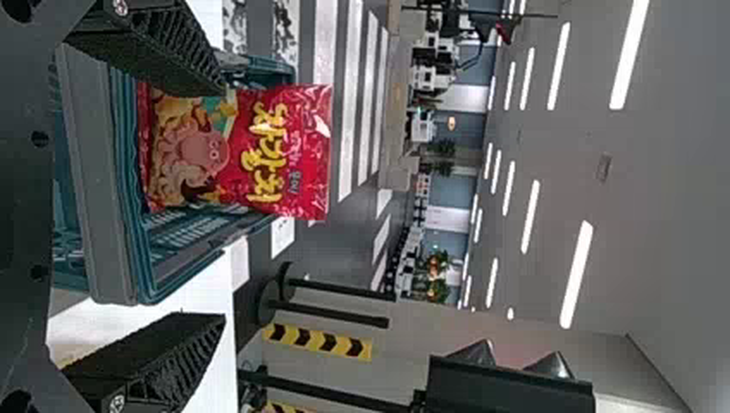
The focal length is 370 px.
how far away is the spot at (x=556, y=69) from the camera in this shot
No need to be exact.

221 in

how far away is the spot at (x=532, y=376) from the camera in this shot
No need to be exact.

65 in

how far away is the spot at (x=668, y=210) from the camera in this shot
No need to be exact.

102 in

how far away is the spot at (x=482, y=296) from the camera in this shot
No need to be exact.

386 in

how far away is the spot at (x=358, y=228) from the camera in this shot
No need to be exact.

221 in

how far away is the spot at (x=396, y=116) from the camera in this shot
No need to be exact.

280 in

